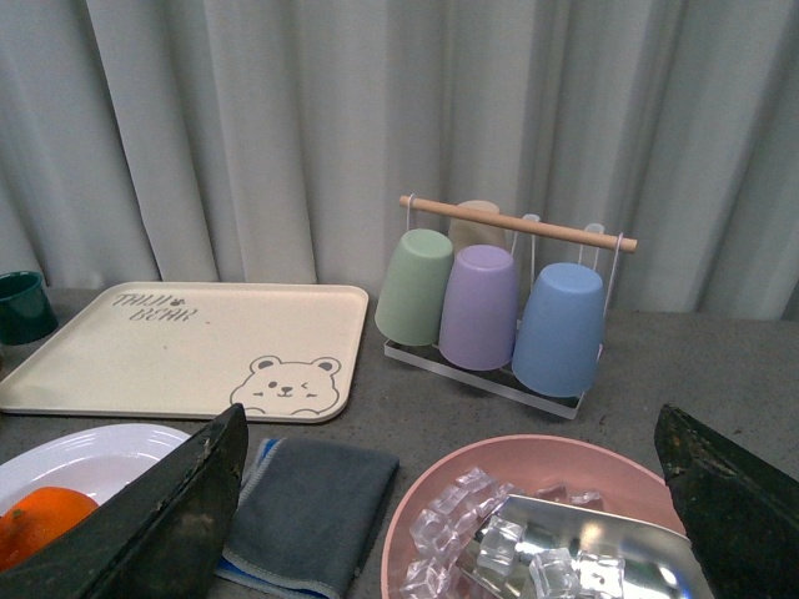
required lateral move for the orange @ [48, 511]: left
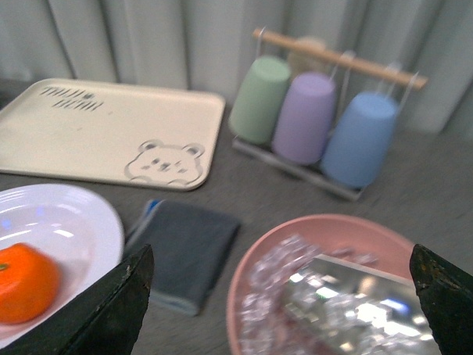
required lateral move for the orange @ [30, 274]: left
